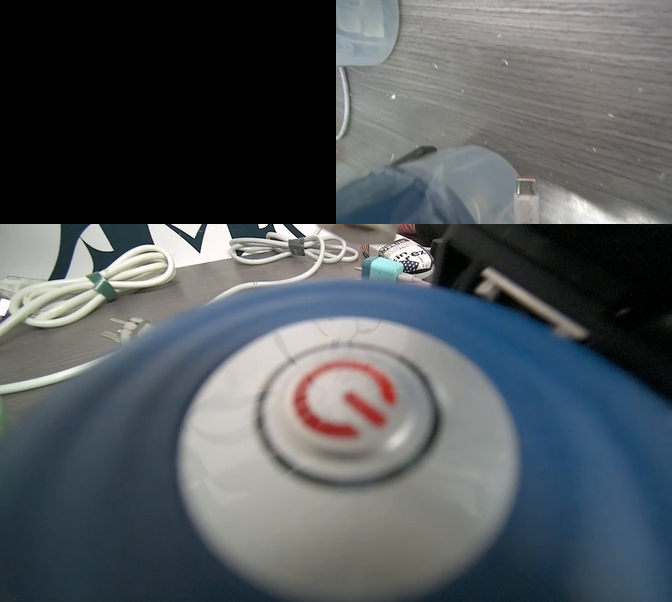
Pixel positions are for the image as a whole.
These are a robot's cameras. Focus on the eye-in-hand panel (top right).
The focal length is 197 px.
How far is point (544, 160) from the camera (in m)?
0.12
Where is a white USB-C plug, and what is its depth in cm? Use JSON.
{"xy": [526, 204], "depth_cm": 8.0}
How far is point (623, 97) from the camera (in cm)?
9.6
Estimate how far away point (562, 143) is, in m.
0.11
